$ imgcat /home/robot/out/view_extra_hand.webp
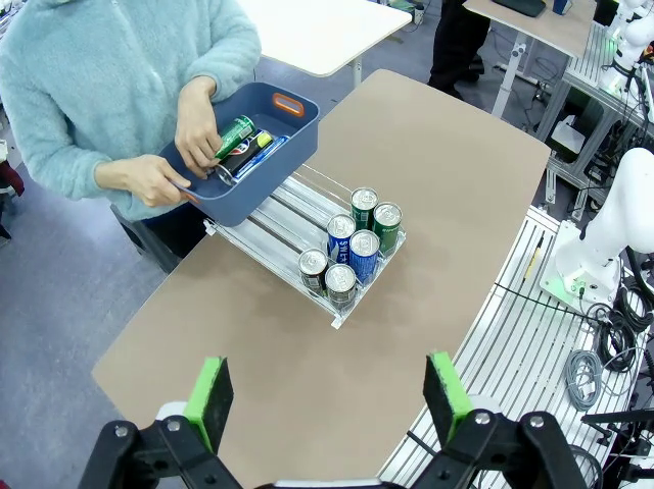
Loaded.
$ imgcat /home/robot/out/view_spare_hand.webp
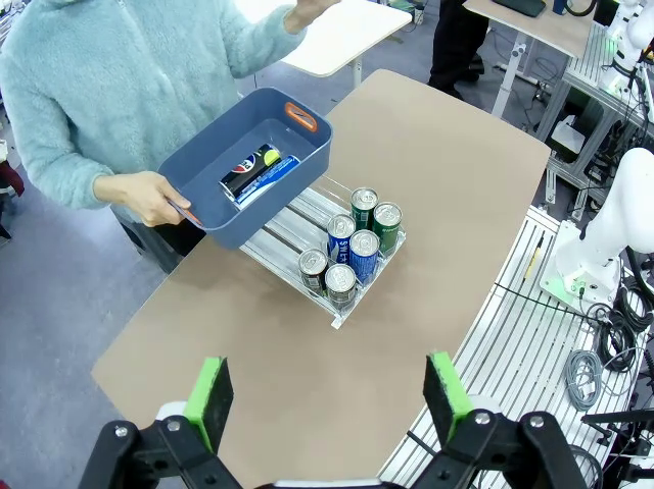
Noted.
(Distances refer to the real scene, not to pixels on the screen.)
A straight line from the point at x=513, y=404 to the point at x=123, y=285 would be 182.6 cm long.
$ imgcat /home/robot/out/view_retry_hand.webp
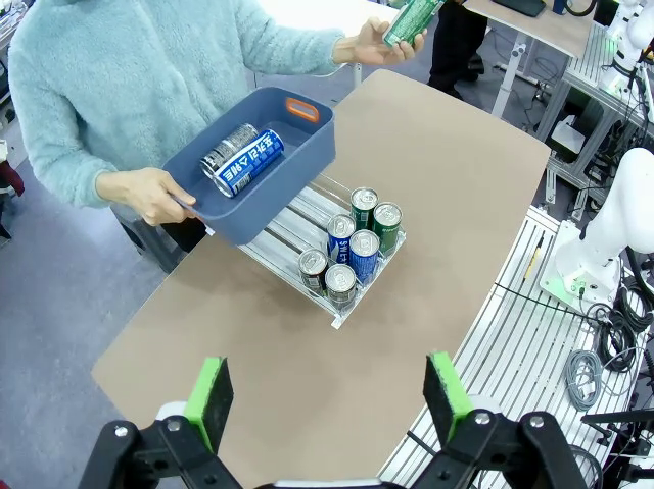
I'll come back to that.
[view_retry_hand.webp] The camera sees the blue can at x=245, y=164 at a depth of 61.0 cm.
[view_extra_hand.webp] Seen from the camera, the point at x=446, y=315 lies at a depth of 70.4 cm.
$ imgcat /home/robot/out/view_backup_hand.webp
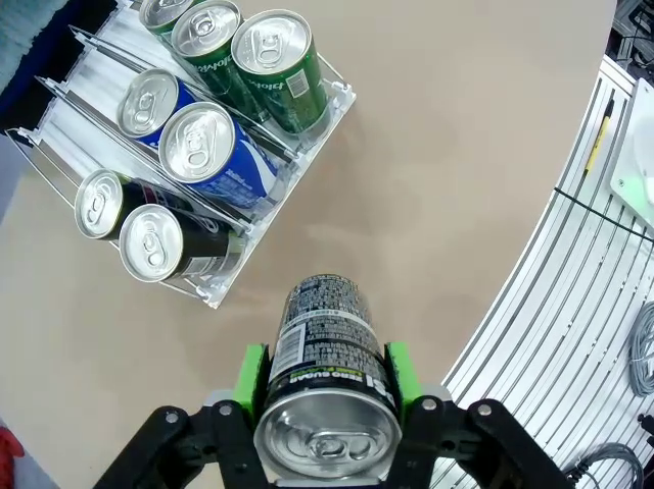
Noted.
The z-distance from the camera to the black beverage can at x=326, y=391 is 10.1 cm.
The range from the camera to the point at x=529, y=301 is 44.4 cm.
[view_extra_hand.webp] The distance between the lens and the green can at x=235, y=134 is 66.7 cm.
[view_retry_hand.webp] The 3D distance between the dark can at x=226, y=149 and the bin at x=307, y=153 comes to 15.5 cm.
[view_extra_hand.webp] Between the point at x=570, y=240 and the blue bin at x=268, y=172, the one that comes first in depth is the blue bin at x=268, y=172.
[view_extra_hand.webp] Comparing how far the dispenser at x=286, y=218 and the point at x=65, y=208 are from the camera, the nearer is the dispenser at x=286, y=218.
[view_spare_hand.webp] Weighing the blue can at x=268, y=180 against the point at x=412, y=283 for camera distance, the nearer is the blue can at x=268, y=180.
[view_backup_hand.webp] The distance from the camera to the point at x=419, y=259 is 33.0 cm.
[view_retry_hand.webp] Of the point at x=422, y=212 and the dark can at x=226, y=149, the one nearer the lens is the dark can at x=226, y=149.
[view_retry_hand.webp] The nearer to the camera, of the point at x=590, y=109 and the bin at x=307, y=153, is the bin at x=307, y=153.
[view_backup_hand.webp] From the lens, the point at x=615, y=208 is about 43.1 cm away.
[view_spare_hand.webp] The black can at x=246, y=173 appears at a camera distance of 64.5 cm.
